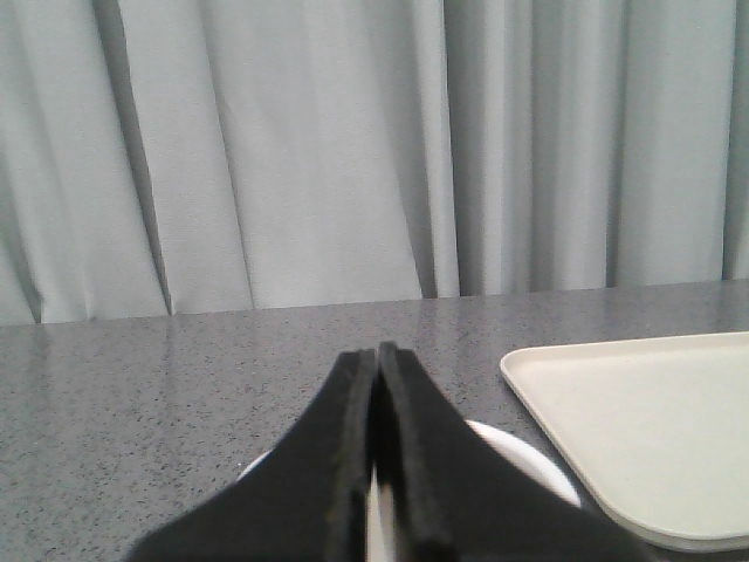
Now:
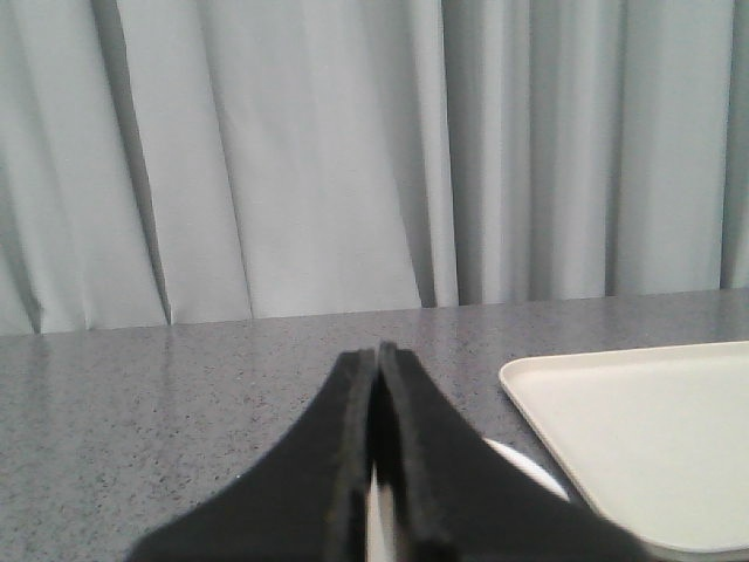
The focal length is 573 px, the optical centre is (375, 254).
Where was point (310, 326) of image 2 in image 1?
[311, 316]
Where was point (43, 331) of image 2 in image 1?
[44, 321]
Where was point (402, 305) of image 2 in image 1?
[402, 295]
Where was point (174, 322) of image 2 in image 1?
[175, 312]
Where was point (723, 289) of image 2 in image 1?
[725, 280]
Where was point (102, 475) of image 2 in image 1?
[103, 463]
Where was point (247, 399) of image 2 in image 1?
[248, 389]
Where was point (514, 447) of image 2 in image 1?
[515, 436]
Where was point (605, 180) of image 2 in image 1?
[607, 172]
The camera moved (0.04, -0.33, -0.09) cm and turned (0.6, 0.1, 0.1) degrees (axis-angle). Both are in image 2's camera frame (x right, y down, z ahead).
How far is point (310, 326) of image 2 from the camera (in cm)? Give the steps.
In image 1: (311, 316)
Lens distortion: small
Corrected for the turn = (311, 316) rotated by (-0.6, -0.1, -0.1) degrees = (310, 322)
Parallax in y = 322 - 326 = -4 px, too small to triangulate
Depth by eye: about 60.1 cm
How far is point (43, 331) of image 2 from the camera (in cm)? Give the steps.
In image 1: (44, 321)
Lens distortion: small
Corrected for the turn = (44, 321) rotated by (-0.6, -0.1, -0.1) degrees = (42, 328)
Parallax in y = 328 - 331 = -3 px, too small to triangulate
Depth by eye: about 62.8 cm
